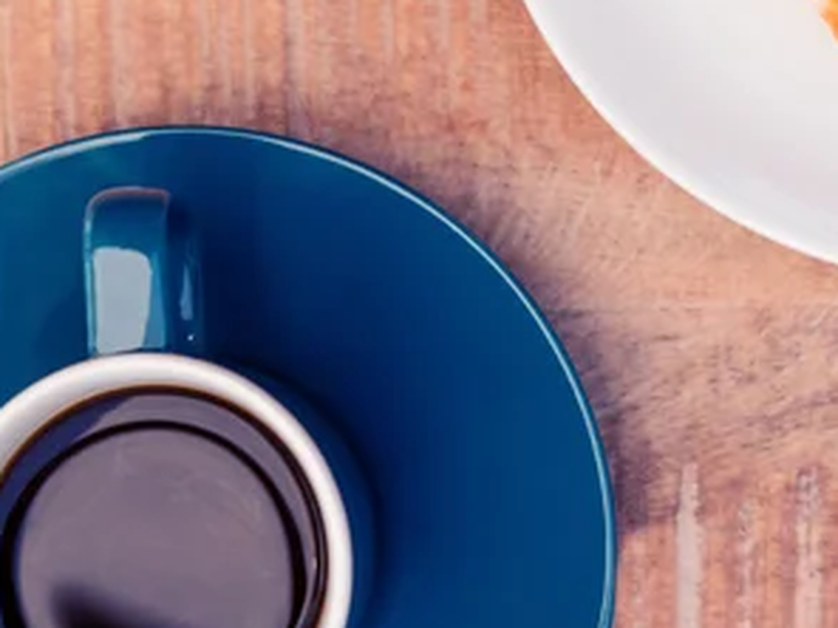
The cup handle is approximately 0.7 inches in width.
